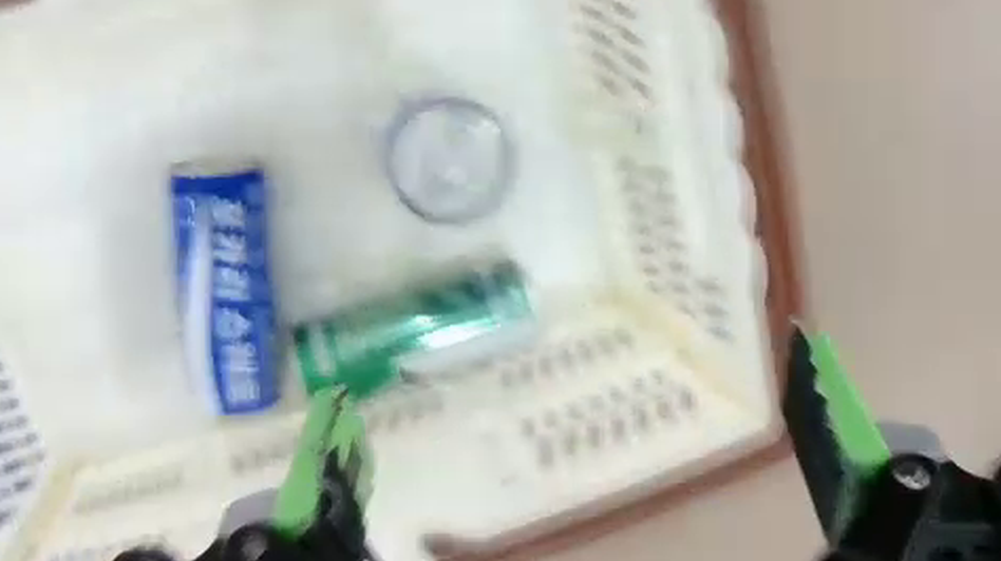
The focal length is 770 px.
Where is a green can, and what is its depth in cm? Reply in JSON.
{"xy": [412, 325], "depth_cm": 39.5}
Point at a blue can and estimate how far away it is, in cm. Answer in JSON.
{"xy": [224, 313], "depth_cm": 36.7}
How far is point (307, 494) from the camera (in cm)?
11.2
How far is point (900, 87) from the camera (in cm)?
49.7
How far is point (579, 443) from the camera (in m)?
0.318
